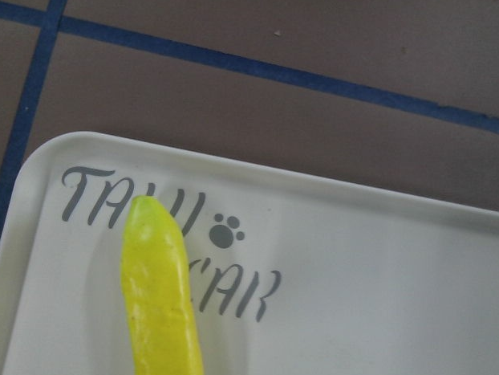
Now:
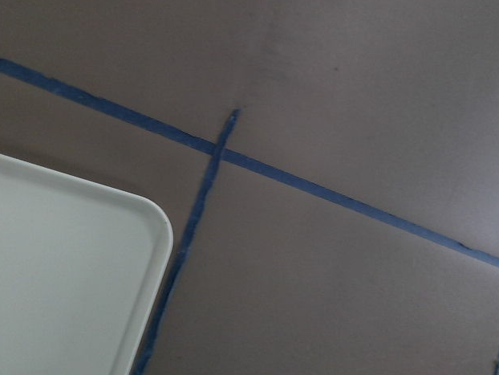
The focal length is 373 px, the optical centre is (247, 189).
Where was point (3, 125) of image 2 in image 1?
[464, 177]
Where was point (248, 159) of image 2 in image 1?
out of view
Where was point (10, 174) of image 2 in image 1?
[484, 230]
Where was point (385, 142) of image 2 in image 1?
out of view
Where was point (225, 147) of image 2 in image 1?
out of view
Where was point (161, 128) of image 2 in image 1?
out of view
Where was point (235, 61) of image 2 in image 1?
out of view
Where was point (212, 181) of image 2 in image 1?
out of view
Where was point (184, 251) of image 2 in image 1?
out of view
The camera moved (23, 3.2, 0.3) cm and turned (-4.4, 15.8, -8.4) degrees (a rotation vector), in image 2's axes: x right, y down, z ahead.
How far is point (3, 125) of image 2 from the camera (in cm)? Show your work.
Match in image 1: (464, 177)
Lens distortion: small
With the camera's turn undone = (464, 177) rotated by (4.4, -15.8, 8.4) degrees = (345, 172)
Disparity in x = 345 − 3 = 342 px
Pixels from centre = 345 − 247 = 98 px
Depth = (focal length × move right − pixels from centre × move ahead) ÷ disparity = (373 × 23 − 98 × 0.3) ÷ 342 = (8579 − 29.4) ÷ 342 = 8549.6 ÷ 342 = 25.0 cm
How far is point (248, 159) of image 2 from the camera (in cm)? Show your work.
Match in image 1: out of view, so can't triangulate
Estimated depth ≈ 31.3 cm
